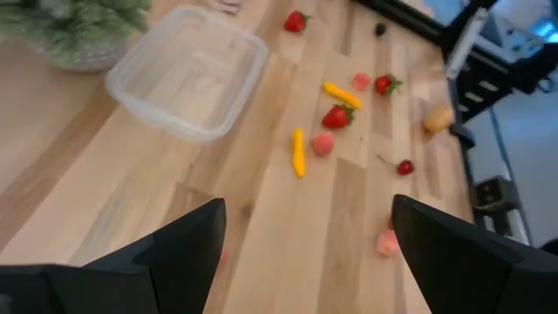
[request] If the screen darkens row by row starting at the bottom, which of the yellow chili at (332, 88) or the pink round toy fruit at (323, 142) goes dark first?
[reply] The pink round toy fruit
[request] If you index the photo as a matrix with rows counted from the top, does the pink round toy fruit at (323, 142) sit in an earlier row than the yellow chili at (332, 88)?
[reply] No
